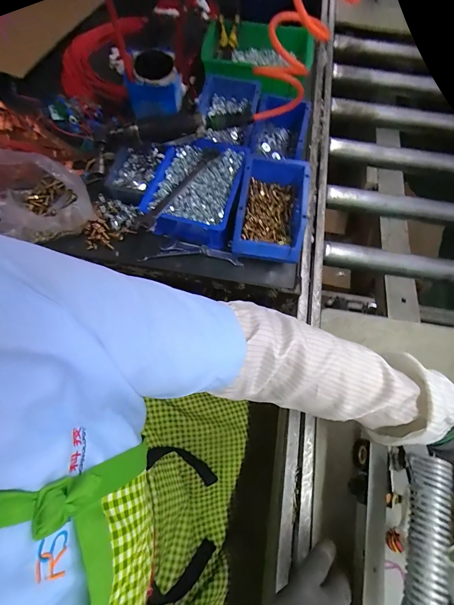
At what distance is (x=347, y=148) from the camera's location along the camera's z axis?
666 millimetres

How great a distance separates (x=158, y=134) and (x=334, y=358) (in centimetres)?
50.0

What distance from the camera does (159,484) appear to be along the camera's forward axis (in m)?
0.417

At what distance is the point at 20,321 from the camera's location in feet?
0.468

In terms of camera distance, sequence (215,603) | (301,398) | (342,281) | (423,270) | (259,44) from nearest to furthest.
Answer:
(301,398) → (215,603) → (423,270) → (259,44) → (342,281)

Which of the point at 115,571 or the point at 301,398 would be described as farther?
the point at 301,398

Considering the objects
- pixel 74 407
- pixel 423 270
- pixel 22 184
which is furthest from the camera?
pixel 423 270

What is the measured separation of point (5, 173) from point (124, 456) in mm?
490

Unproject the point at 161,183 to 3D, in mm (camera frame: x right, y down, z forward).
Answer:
(-112, -205, 504)

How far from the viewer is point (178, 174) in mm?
521

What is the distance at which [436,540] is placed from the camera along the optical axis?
25.3 centimetres

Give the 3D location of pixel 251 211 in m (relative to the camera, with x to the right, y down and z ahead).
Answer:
(0.045, -0.165, 0.535)

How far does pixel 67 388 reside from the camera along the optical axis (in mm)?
170

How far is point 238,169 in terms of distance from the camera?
52.9 centimetres

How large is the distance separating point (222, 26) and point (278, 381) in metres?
0.780

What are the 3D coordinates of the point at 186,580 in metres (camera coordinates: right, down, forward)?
(-0.058, 0.402, 0.425)

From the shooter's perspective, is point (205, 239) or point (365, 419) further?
point (205, 239)

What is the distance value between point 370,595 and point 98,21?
1.041 meters

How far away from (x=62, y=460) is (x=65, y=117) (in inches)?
23.98

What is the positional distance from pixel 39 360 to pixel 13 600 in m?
0.127

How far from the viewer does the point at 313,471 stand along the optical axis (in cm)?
40.8

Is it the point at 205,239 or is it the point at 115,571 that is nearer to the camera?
the point at 115,571

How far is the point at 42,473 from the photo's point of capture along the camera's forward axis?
0.166 m
